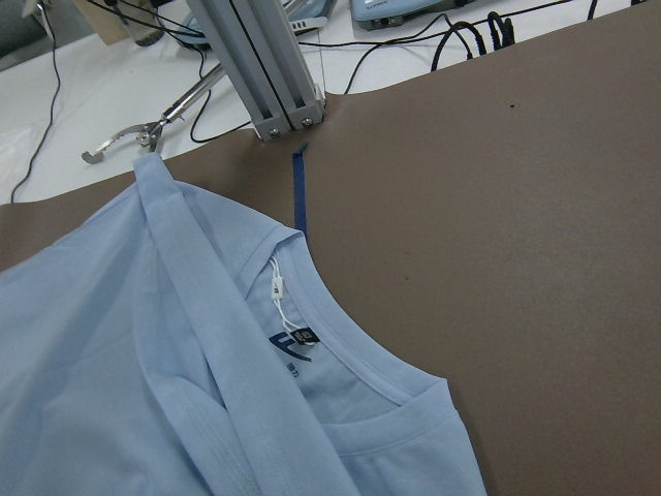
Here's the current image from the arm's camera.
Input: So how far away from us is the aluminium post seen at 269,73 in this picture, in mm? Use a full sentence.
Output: In camera coordinates, the aluminium post seen at 269,73 has a depth of 402 millimeters.
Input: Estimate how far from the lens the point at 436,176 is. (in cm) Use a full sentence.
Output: Measured from the camera, the point at 436,176 is 37 centimeters away.
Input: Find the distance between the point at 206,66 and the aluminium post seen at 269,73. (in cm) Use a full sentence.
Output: The distance from the point at 206,66 to the aluminium post seen at 269,73 is 47 centimeters.
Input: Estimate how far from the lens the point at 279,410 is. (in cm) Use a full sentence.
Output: Along the camera's viewing axis, the point at 279,410 is 29 centimeters out.
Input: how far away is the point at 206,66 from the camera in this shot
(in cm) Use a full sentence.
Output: From where the picture was taken, the point at 206,66 is about 82 centimeters away.
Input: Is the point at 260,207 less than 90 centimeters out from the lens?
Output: yes
